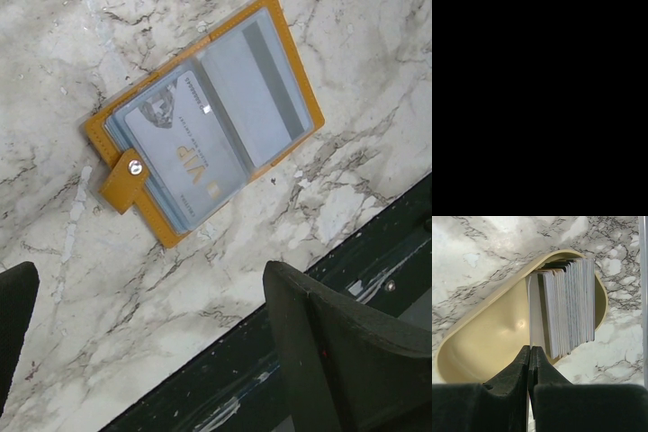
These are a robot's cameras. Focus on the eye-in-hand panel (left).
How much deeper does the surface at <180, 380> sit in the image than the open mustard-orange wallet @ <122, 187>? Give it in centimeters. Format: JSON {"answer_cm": 7.7}
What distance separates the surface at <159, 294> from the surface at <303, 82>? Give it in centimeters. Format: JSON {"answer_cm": 18.7}
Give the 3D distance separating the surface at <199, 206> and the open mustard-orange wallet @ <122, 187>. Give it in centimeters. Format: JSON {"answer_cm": 5.6}
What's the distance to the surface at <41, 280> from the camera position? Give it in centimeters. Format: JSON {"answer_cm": 23.4}
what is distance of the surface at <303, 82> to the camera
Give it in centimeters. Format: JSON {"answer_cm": 29.4}
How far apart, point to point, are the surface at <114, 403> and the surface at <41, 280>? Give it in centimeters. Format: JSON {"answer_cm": 11.6}
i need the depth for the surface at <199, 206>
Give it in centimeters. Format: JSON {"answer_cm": 26.5}
